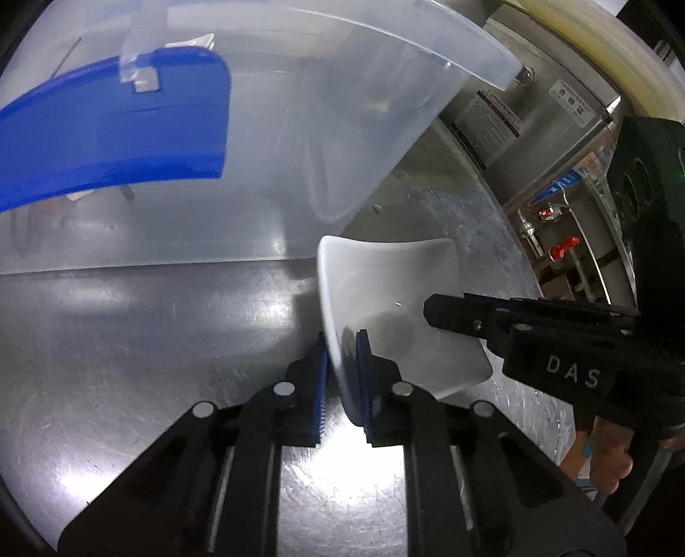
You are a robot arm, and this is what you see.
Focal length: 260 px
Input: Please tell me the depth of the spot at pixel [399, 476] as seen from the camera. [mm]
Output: 135 millimetres
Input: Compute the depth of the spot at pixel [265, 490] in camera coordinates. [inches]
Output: 1.7 inches
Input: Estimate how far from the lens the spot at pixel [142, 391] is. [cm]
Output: 11.2 centimetres
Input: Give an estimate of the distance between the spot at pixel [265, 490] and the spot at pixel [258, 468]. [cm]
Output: 0.7 centimetres
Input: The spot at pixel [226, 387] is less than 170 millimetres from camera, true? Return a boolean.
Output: True
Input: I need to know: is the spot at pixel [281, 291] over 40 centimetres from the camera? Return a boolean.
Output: False
